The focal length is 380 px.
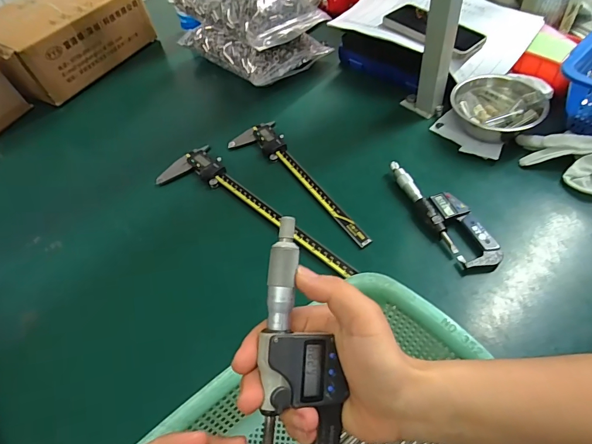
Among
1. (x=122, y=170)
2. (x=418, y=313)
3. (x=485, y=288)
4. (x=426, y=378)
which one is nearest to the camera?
(x=426, y=378)

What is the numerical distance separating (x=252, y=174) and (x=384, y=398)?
405 millimetres

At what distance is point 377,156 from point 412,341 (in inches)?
11.46

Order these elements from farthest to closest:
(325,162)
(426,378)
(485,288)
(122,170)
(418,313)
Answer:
(122,170) > (325,162) > (485,288) > (418,313) > (426,378)

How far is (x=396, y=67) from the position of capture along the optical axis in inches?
25.17

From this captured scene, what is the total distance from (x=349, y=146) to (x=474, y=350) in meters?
0.364

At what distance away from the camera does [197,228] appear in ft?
1.684

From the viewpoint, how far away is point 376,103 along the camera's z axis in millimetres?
624

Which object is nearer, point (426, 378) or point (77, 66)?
point (426, 378)

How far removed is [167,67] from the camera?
2.863 ft

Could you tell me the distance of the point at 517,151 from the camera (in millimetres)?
506

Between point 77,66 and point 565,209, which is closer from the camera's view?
point 565,209

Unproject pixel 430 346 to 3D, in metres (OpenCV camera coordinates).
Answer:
(0.116, 0.108, 0.314)

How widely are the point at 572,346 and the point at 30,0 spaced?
3.325ft

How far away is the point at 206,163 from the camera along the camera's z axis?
22.21 inches

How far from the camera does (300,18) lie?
641 millimetres

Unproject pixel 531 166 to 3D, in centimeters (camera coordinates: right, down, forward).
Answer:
(32.1, -7.6, 48.0)

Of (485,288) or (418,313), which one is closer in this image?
(418,313)

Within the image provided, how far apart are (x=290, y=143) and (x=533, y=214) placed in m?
0.357

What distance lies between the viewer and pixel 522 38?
0.578 meters

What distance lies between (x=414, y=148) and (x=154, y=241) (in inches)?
15.00

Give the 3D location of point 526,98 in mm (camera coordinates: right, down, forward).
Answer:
(332, -178, 509)

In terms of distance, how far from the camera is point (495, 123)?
0.509m
